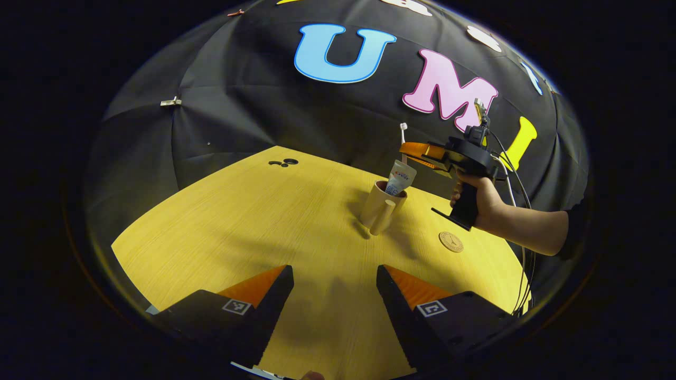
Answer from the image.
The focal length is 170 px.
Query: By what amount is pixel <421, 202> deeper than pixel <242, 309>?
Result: Compared with pixel <242, 309>, pixel <421, 202> is farther from the lens by 47.4 centimetres.
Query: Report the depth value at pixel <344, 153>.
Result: In this image, the depth of pixel <344, 153> is roughly 62.8 centimetres.
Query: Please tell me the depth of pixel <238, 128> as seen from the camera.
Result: The camera sees pixel <238, 128> at a depth of 54.3 centimetres.
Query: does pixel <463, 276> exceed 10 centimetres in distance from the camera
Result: yes
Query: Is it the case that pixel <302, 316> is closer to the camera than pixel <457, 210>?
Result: yes
